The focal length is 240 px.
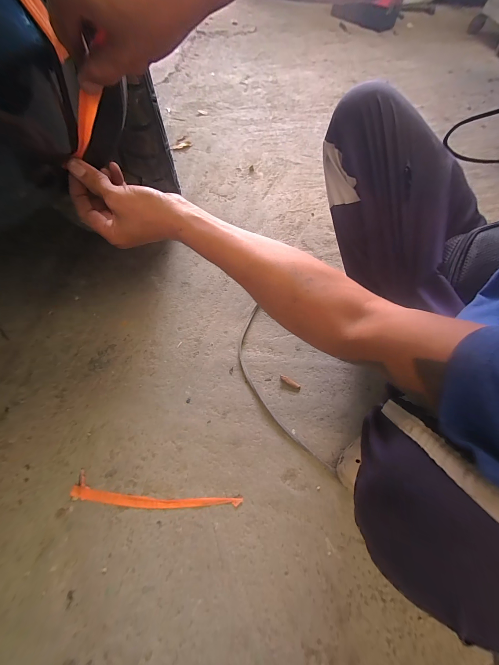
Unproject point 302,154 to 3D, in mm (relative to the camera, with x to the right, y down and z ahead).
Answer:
(229, -771, 1029)

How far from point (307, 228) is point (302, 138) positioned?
23.46 inches

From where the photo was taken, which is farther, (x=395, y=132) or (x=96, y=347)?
(x=96, y=347)

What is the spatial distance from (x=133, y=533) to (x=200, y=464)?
0.160 meters

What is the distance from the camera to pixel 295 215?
848mm

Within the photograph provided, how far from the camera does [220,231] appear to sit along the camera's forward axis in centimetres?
27.5

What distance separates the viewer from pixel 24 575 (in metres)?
0.412

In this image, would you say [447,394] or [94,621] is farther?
[94,621]

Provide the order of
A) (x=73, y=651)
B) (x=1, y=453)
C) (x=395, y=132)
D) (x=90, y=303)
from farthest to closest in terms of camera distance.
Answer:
(x=90, y=303)
(x=1, y=453)
(x=73, y=651)
(x=395, y=132)

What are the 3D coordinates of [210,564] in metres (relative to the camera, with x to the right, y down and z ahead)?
(-0.070, 0.416, 0.427)

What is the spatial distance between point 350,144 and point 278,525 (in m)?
0.683

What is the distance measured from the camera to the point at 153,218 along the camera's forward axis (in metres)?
0.273

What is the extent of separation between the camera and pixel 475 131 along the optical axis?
109.7cm

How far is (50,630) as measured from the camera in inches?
15.23

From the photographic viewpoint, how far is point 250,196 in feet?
2.945

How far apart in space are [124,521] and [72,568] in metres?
0.097

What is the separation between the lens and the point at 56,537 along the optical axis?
1.439 ft

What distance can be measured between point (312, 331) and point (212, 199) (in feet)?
2.733

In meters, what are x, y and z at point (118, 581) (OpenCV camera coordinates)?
(-0.227, 0.432, 0.414)

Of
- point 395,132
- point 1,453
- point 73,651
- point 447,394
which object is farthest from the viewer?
point 1,453

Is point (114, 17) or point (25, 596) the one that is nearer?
point (114, 17)

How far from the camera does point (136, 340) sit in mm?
623

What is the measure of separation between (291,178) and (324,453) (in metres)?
0.984
